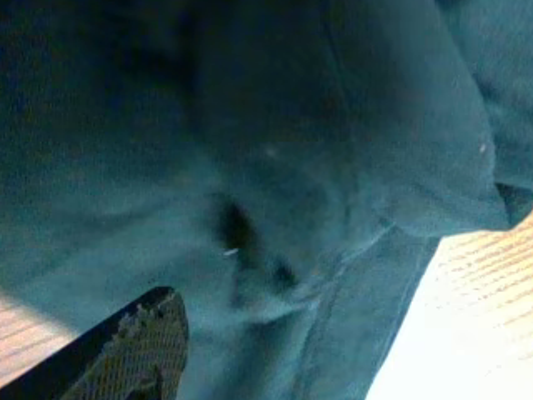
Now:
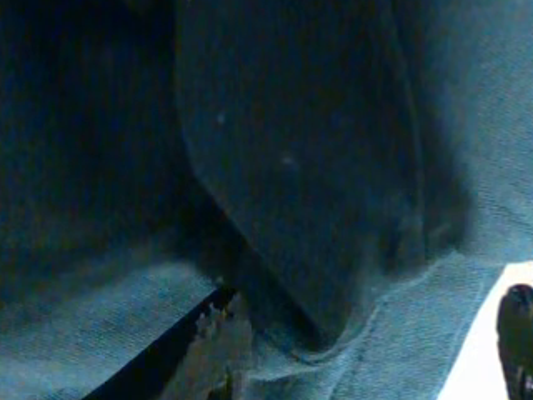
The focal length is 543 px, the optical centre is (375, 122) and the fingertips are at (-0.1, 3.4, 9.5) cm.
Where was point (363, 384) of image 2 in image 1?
[333, 330]
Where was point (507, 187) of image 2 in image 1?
[422, 171]
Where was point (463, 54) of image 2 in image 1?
[381, 77]
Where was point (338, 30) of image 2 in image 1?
[300, 64]
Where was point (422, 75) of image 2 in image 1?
[356, 92]
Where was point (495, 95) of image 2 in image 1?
[406, 105]
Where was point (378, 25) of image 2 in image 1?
[325, 62]
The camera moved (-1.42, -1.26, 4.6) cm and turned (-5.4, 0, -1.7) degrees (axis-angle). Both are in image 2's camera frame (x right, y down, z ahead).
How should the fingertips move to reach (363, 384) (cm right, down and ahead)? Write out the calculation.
In image 1: (333, 330)
Lens distortion: small
Without the rotation = (333, 330) rotated by (5.4, 0, 1.7) degrees = (329, 272)
Shift in y = 272 − 384 = -112 px
Pixels from centre = 272 − 122 = 150 px
Depth = (focal length × move down − pixels from centre × move ahead) ÷ shift = (543 × (-1.26) − 150 × 4.6) ÷ (-112) = (-684.18 − 690) ÷ (-112) = -1374.18 ÷ (-112) = 12.3 cm
Right of the camera = (x − centre x) × depth ÷ focal length = (363 − 375) × 12.3 ÷ 543 = -0.3 cm
Down from the camera = (y − centre y) × depth ÷ focal length = (384 − 122) × 12.3 ÷ 543 = 5.9 cm
Offset = (right, down, depth) − fingertips = (-0.3, 5.9, 12.3) − (-0.1, 3.4, 9.5) = (-0.2, 2.5, 2.8) cm
Between the fingers? no
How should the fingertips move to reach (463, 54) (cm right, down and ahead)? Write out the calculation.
In image 1: (381, 77)
Lens distortion: small
Without the rotation = (381, 77) rotated by (5.4, 0, 1.7) degrees = (383, 25)
Shift in x = 383 − 463 = -80 px
Pixels from centre = 383 − 375 = 8 px
Depth = (focal length × move right − pixels from centre × move ahead) ÷ shift = (543 × (-1.42) − 8 × 4.6) ÷ (-80) = (-771.06 − 36.8) ÷ (-80) = -807.86 ÷ (-80) = 10.1 cm
Right of the camera = (x − centre x) × depth ÷ focal length = (463 − 375) × 10.1 ÷ 543 = 1.6 cm
Down from the camera = (y − centre y) × depth ÷ focal length = (54 − 122) × 10.1 ÷ 543 = -1.3 cm
Offset = (right, down, depth) − fingertips = (1.6, -1.3, 10.1) − (-0.1, 3.4, 9.5) = (1.7, -4.7, 0.6) cm
Between the fingers? no
